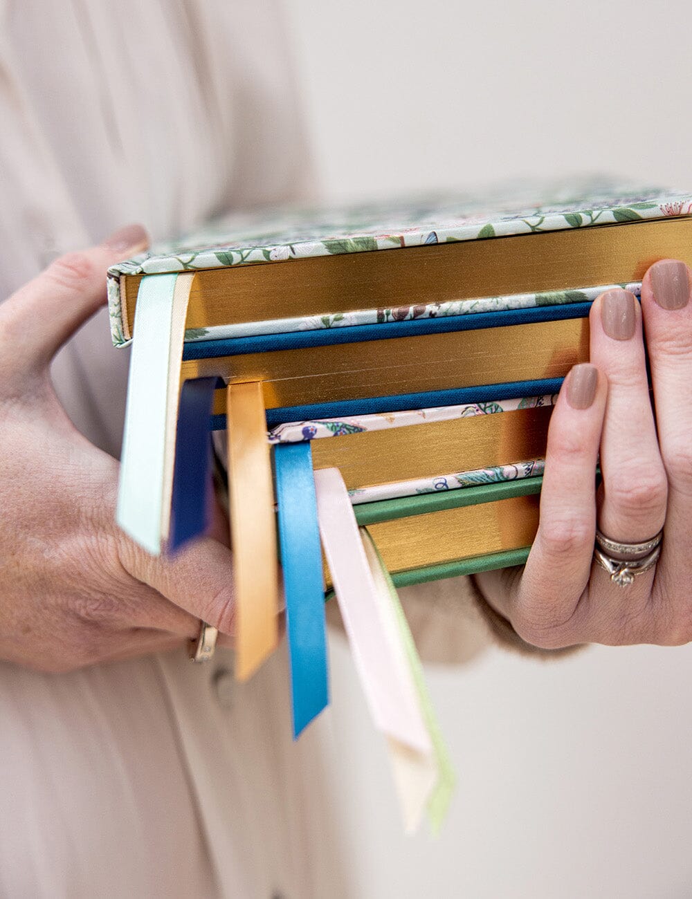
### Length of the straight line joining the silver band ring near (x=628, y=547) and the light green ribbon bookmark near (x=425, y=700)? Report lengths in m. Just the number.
0.104

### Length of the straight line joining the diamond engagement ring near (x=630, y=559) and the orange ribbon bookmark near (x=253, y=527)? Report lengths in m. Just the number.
0.136

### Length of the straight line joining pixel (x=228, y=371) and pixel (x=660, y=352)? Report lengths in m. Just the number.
0.132

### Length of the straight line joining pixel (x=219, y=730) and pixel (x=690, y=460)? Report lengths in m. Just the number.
0.229

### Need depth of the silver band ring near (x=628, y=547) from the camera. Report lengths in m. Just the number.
0.326

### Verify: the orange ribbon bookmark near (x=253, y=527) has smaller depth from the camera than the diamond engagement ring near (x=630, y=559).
Yes

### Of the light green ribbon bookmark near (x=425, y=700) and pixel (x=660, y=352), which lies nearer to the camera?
light green ribbon bookmark near (x=425, y=700)

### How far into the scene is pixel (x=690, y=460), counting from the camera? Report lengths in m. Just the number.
0.309

